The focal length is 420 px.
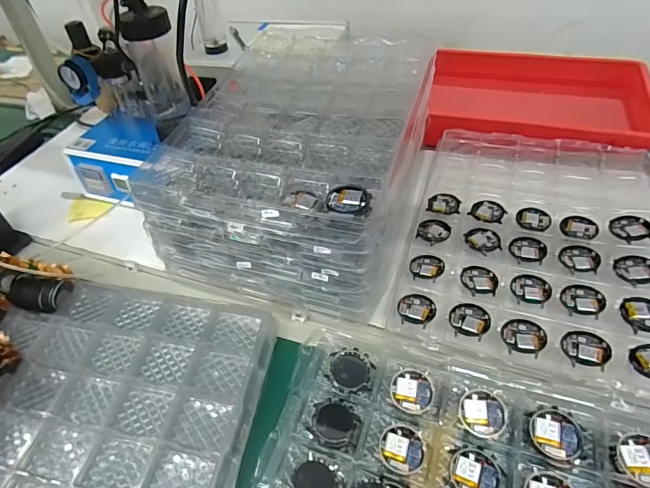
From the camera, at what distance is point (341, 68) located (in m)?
0.67

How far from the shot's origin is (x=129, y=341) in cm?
52.3

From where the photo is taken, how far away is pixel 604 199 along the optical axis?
2.078 feet

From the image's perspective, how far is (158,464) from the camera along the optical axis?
422 millimetres

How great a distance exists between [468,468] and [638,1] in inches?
72.87

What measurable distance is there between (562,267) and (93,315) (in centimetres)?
61.9

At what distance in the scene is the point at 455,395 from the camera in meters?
0.45

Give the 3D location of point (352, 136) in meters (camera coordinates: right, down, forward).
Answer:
(0.034, -0.138, 0.543)

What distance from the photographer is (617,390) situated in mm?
438

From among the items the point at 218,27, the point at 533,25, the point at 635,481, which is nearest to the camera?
the point at 635,481

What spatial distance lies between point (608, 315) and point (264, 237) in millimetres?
397

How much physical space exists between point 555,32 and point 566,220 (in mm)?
1430

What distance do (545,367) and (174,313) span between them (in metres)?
0.44

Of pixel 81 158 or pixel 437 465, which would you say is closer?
pixel 437 465

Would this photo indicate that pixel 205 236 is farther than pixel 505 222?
No

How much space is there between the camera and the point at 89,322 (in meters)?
0.54

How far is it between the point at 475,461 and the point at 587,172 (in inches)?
19.33

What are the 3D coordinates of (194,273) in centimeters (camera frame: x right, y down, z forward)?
(-18.6, 4.2, 58.3)

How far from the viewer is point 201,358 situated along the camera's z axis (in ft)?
1.66

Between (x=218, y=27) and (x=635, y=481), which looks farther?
(x=218, y=27)

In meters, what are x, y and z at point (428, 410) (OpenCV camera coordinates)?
(0.105, 0.172, 0.443)

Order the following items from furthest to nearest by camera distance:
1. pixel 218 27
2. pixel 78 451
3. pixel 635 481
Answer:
pixel 218 27 → pixel 78 451 → pixel 635 481

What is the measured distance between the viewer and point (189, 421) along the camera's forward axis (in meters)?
0.46
